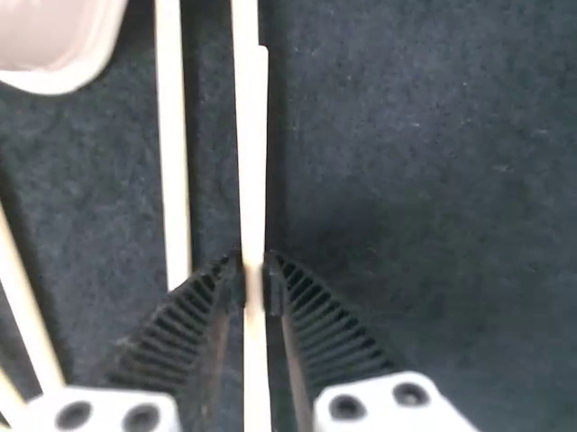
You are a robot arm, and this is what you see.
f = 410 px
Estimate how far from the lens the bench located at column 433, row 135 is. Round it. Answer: It's 5 inches away.
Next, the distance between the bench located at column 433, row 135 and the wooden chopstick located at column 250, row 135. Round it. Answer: Around 2 inches.
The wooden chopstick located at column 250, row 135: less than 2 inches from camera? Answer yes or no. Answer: No.
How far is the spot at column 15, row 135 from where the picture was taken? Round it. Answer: Somewhere near 5 inches.
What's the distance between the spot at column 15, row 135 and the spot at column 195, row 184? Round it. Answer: They're about 2 inches apart.
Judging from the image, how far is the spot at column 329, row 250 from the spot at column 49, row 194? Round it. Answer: That's roughly 3 inches.
